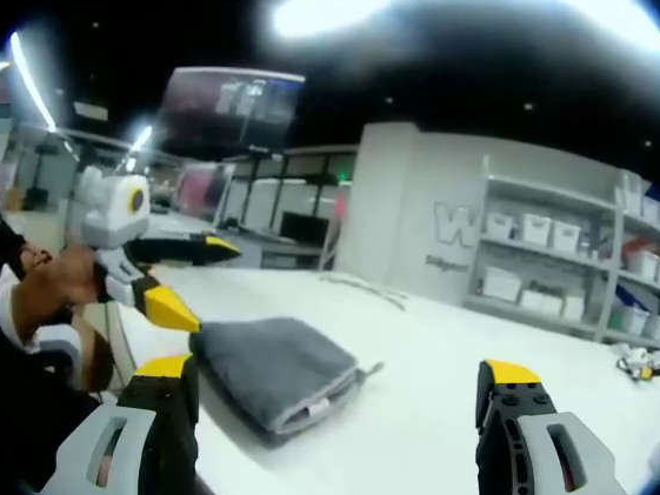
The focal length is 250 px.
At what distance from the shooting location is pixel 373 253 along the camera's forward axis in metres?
2.919

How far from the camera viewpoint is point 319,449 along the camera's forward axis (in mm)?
191

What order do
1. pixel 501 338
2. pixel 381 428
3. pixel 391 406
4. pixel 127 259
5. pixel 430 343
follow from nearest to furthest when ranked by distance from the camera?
pixel 127 259
pixel 381 428
pixel 391 406
pixel 430 343
pixel 501 338

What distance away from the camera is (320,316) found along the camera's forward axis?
2.005 feet

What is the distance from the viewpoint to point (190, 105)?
29.86 inches

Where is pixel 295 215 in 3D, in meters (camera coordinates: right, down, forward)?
(-0.510, -0.476, 3.718)

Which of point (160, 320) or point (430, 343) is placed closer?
point (160, 320)

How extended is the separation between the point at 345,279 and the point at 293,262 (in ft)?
5.683

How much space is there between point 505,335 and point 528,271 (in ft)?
6.742

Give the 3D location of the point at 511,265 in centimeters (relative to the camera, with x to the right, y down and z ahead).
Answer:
(195.4, 19.0, 219.3)

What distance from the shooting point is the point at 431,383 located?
0.359 meters

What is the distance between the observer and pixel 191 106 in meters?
0.760

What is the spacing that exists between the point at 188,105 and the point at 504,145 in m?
3.153

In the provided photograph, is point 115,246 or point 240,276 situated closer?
point 115,246

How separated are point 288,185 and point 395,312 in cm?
400.7

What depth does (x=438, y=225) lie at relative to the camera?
2707 millimetres

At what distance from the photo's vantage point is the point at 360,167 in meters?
3.076

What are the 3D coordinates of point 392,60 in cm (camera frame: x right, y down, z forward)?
(63.5, -192.1, 198.9)

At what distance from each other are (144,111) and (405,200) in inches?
212.36

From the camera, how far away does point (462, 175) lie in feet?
8.465

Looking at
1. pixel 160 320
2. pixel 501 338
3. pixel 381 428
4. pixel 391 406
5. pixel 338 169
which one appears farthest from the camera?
pixel 338 169

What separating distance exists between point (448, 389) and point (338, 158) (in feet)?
12.976
